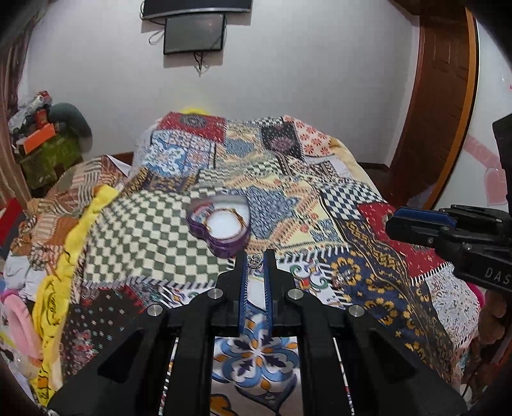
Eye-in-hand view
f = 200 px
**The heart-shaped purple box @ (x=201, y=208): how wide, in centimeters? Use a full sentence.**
Side to side, the width of the heart-shaped purple box @ (x=201, y=208) is about 9.1 centimeters.

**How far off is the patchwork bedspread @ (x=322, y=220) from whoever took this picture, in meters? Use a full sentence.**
Along the camera's viewing axis, the patchwork bedspread @ (x=322, y=220) is 0.299 meters out.

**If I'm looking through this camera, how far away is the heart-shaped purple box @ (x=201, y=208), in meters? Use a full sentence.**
From the viewpoint of this photo, the heart-shaped purple box @ (x=201, y=208) is 0.299 meters away.

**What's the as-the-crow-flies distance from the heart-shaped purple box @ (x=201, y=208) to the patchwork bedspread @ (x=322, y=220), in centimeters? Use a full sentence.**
In the real scene, the heart-shaped purple box @ (x=201, y=208) and the patchwork bedspread @ (x=322, y=220) are separated by 19.1 centimeters, point to point.

